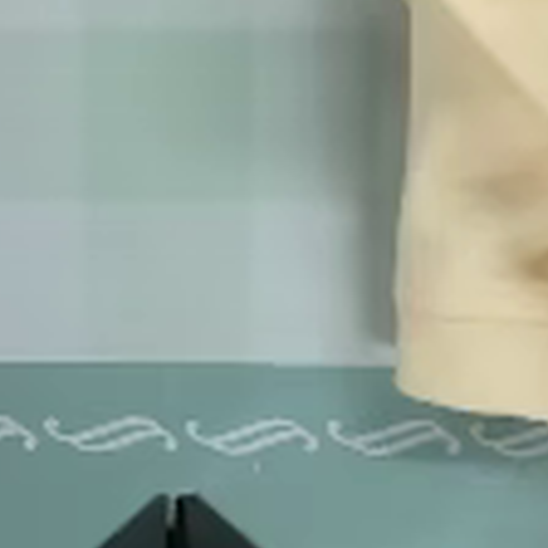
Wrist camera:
[INFO] pixel 193,95 z-depth: 268 mm
[INFO] pixel 90,511 depth estimate: 290 mm
[INFO] pixel 193,95 distance from pixel 516,516: 138 mm
[INFO] dist pixel 2,12 to pixel 384,168: 98 mm
[INFO] pixel 516,516 depth (from camera): 299 mm
[INFO] estimated 3D distance, pixel 207,525 to pixel 90,511: 122 mm
[INFO] pixel 119,491 depth from viewpoint: 290 mm
